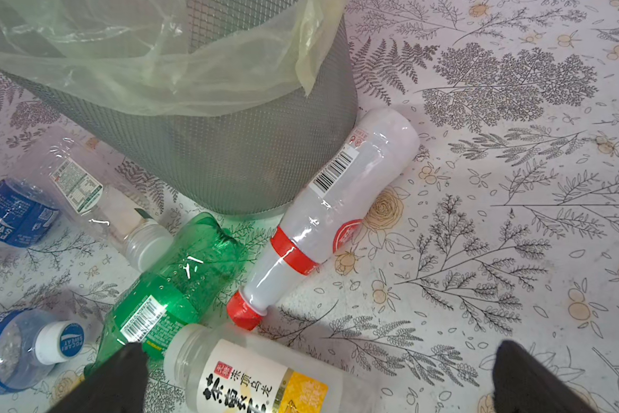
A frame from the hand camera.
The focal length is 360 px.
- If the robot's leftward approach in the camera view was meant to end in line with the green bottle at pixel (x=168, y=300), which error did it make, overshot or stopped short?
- Stopped short
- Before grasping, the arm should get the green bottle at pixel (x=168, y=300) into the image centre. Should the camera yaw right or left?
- Left
